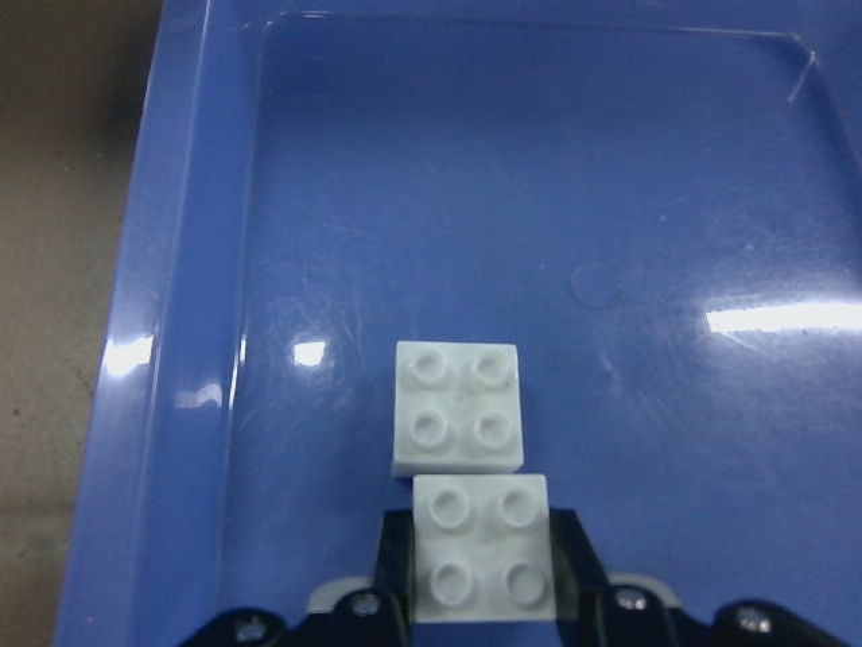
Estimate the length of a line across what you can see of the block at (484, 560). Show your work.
Physical size ≈ 3.0 cm
Endpoints: (482, 476), (486, 620)
Size in pixels = √((486 − 482)² + (620 − 476)²) = 144 px
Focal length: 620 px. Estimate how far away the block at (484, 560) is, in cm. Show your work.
Depth = focal length × physical size / size in pixels = 620 × 3.0 / 144 = 12.9 cm
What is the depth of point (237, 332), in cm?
18.0
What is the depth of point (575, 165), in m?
0.21
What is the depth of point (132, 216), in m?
0.16
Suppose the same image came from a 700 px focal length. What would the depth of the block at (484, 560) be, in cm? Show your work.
Depth = focal length × physical size / size in pixels = 700 × 3.0 / 144 = 14.6 cm
